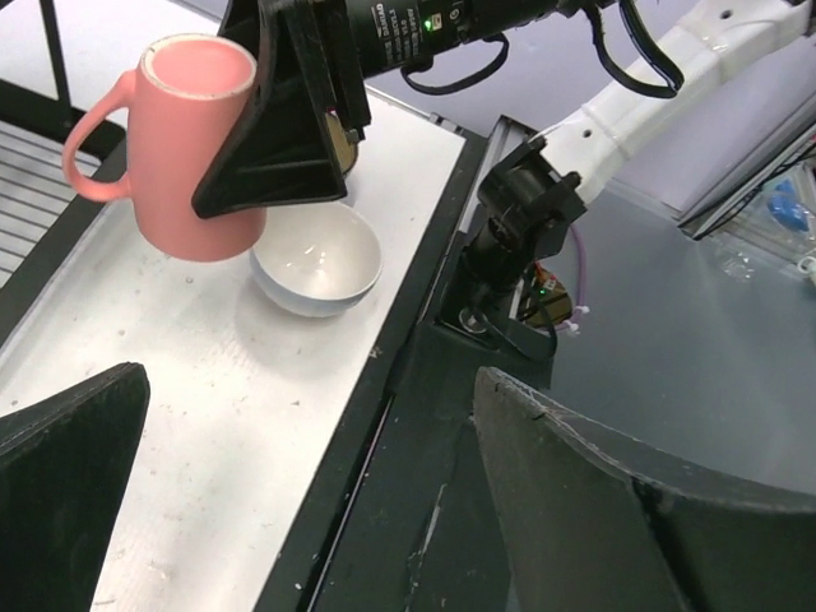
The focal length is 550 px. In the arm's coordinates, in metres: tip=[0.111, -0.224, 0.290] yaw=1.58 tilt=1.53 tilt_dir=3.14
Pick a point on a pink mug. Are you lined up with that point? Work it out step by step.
Pink mug: at (182, 92)
Spot straight below the gripper: (216, 580)
Gap right in the image ≈ -0.060 m
Gap up in the image ≈ 0.158 m
Image right, in the arm's axes = (cos(yaw), sin(yaw)) = (cos(1.58), sin(1.58)) = (-0.009, 1.000)
Image up, in the arm's axes = (-sin(yaw), cos(yaw)) = (-1.000, -0.009)
Move = gap right * image right + gap up * image up = -0.060 * (-0.009, 1.000) + 0.158 * (-1.000, -0.009) = (-0.157, -0.061) m
Target = tip + move = (0.111, -0.224) + (-0.157, -0.061) = (-0.046, -0.285) m
Distance to move = sqrt((-0.157)^2 + (-0.061)^2) = 0.168 m
Lined up (within 0.02 m)? 0.168 >= 0.02, so no
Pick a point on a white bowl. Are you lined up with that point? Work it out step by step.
White bowl: at (314, 255)
Spot straight below the gripper: (216, 580)
Gap right in the image ≈ 0.053 m
Gap up in the image ≈ 0.280 m
Image right, in the arm's axes = (cos(yaw), sin(yaw)) = (cos(1.58), sin(1.58)) = (-0.009, 1.000)
Image up, in the arm's axes = (-sin(yaw), cos(yaw)) = (-1.000, -0.009)
Move = gap right * image right + gap up * image up = 0.053 * (-0.009, 1.000) + 0.280 * (-1.000, -0.009) = (-0.280, 0.050) m
Target = tip + move = (0.111, -0.224) + (-0.280, 0.050) = (-0.169, -0.174) m
Distance to move = sqrt((-0.280)^2 + 0.050^2) = 0.284 m
Lined up (within 0.02 m)? 0.284 >= 0.02, so no
